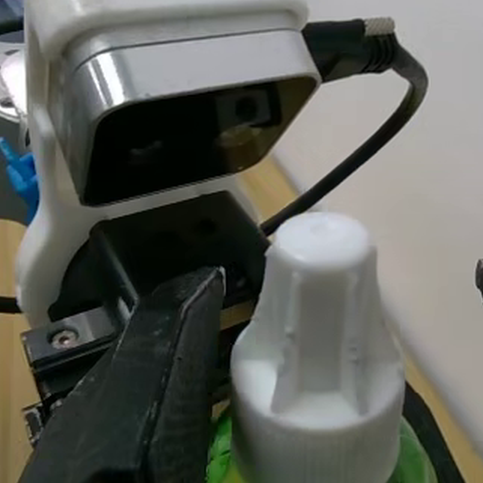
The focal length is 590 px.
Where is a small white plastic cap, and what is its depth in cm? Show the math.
Pixel: (315, 360)
Edge pixels: (232, 363), (402, 363)
Apparent size = 402 - 232 = 170 px
Actual size: about 2.6 cm
Depth = focal length * actual size / apparent size = 590 * 2.6 / 170 = 9.0 cm
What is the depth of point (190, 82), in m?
0.092
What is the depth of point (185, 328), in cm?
7.5
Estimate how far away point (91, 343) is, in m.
0.125
